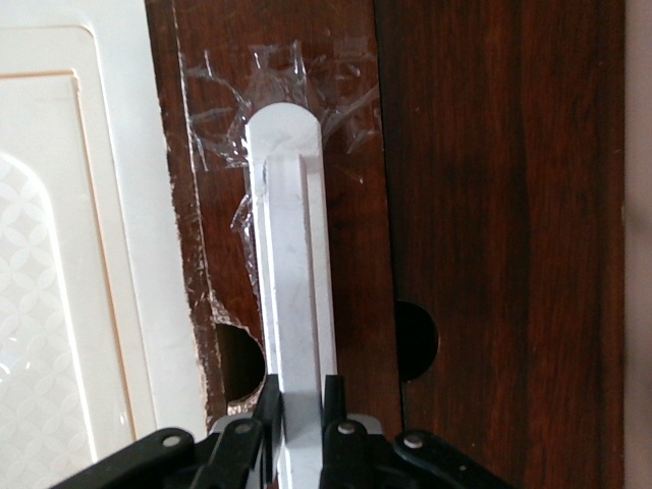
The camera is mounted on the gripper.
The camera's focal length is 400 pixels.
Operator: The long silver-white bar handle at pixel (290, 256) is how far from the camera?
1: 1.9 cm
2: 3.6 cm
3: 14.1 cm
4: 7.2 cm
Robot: 3
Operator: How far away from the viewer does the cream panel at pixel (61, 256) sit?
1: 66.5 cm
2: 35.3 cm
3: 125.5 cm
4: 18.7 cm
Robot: 4
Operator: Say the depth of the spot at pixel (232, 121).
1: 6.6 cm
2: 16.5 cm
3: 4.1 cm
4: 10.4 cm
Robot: 2
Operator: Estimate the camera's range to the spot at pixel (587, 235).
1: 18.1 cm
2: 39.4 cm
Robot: 1
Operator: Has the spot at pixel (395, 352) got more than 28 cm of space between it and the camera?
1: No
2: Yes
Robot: 1
